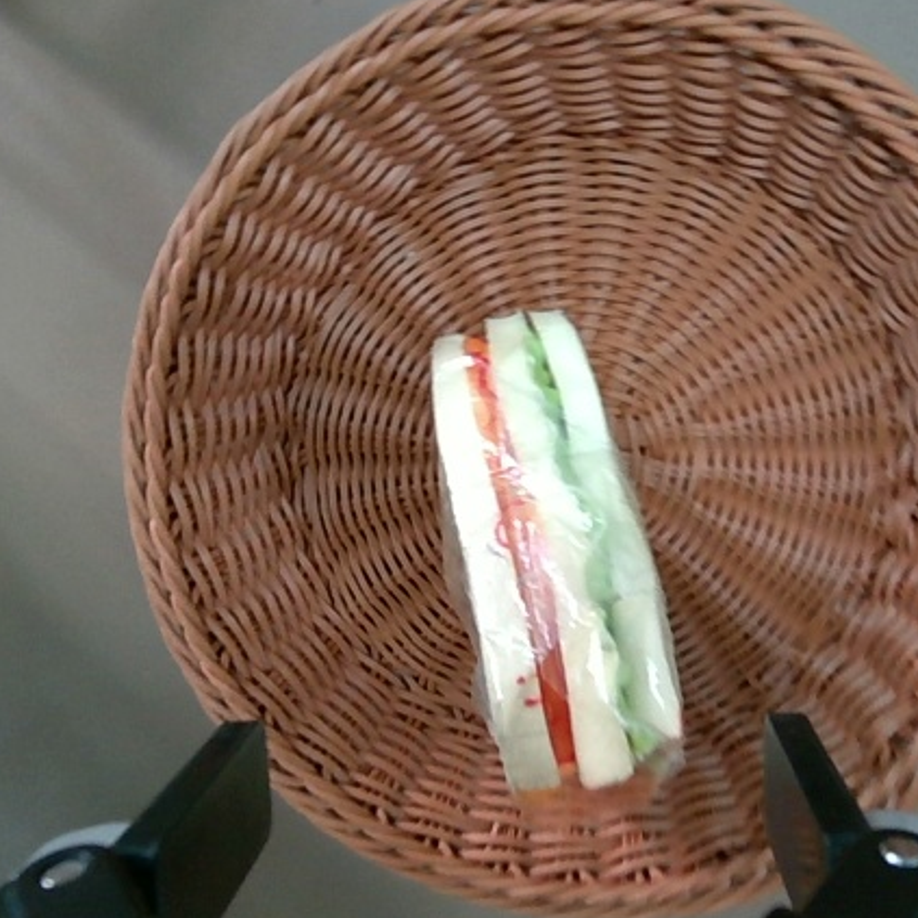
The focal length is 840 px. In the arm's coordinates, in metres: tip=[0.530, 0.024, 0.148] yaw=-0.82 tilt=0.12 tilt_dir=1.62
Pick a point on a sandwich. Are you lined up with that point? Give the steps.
Sandwich: pixel (554, 550)
Spot straight below the gripper: (540, 614)
Offset right in the image: about 0.002 m
Offset up in the image: about 0.014 m
Image right, in the arm's axes = (cos(yaw), sin(yaw)) = (cos(-0.82), sin(-0.82)) = (0.682, -0.731)
Image up, in the arm's axes = (-sin(yaw), cos(yaw)) = (0.731, 0.682)
Move = offset right * image right + offset up * image up = 0.002 * (0.682, -0.731) + 0.014 * (0.731, 0.682) = (0.012, 0.008) m
New position = tip + move = (0.530, 0.024) + (0.012, 0.008) = (0.542, 0.032) m
Length of the move = sqrt(0.012^2 + 0.008^2) = 0.014 m
Lined up (within 0.02 m)? 0.014 < 0.02, so yes
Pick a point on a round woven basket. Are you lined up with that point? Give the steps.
Round woven basket: pixel (782, 281)
Spot straight below the gripper: (540, 614)
Offset right in the image: about 0.073 m
Offset up in the image: about 0.087 m
Image right, in the arm's axes = (cos(yaw), sin(yaw)) = (cos(-0.82), sin(-0.82)) = (0.682, -0.731)
Image up, in the arm's axes = (-sin(yaw), cos(yaw)) = (0.731, 0.682)
Move = offset right * image right + offset up * image up = 0.073 * (0.682, -0.731) + 0.087 * (0.731, 0.682) = (0.113, 0.006) m
New position = tip + move = (0.530, 0.024) + (0.113, 0.006) = (0.643, 0.030) m
Length of the move = sqrt(0.113^2 + 0.006^2) = 0.113 m
Lined up (within 0.02 m)? 0.113 >= 0.02, so no
